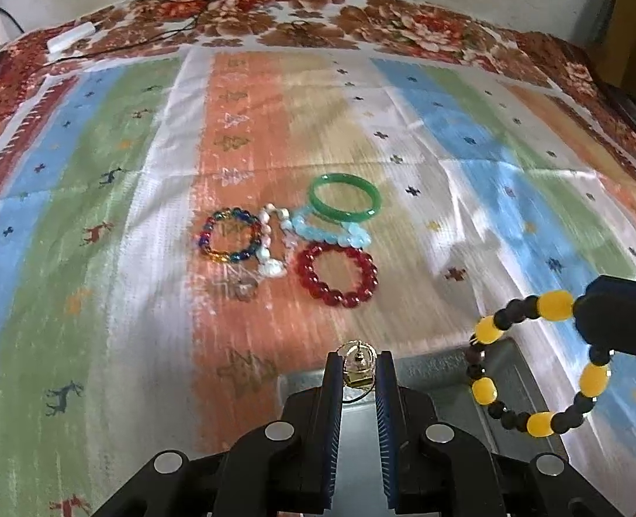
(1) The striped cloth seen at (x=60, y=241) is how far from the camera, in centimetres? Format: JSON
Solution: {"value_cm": 28.9}
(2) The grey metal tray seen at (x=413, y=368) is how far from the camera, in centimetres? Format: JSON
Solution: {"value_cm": 18.6}
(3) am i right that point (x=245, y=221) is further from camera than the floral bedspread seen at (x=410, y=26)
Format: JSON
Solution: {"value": false}
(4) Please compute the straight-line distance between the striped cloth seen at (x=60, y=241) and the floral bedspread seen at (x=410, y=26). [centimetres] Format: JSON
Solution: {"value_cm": 94.4}
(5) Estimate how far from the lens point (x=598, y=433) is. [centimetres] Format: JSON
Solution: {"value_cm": 20.0}
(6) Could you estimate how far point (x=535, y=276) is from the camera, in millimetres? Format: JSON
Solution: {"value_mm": 324}
